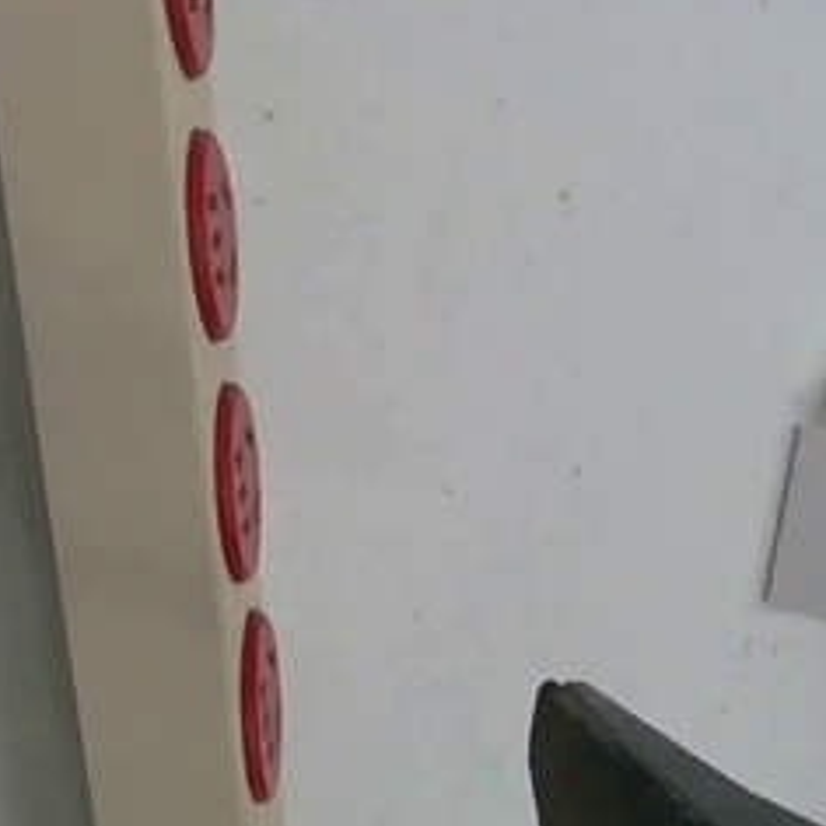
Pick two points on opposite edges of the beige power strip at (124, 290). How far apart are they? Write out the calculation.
True size ≈ 3.8 cm
Endpoints: (23, 304), (234, 275)
Apparent size = sqrt((234 - 23)^2 + (304 - 275)^2) = 213 px
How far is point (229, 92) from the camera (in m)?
0.28
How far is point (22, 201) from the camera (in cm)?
22.1
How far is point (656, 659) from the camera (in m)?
0.39
